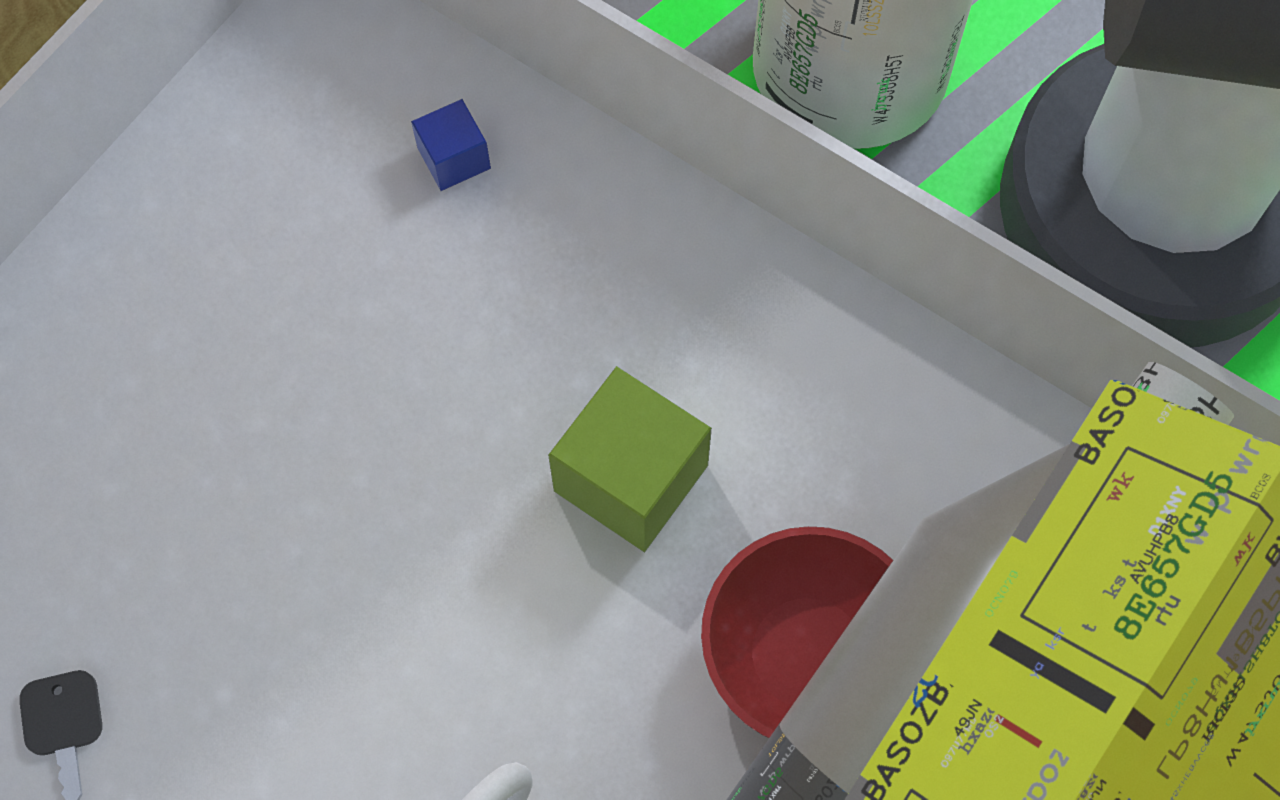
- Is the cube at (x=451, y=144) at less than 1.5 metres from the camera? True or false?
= true
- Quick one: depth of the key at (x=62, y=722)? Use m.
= 0.641
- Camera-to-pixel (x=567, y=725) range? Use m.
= 0.643
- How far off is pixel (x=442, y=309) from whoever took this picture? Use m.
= 0.705
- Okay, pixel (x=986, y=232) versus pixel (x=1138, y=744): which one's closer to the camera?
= pixel (x=1138, y=744)
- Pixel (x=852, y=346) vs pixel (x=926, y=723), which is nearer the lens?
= pixel (x=926, y=723)
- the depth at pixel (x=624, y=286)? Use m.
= 0.709
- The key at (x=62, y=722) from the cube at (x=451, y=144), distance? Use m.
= 0.265
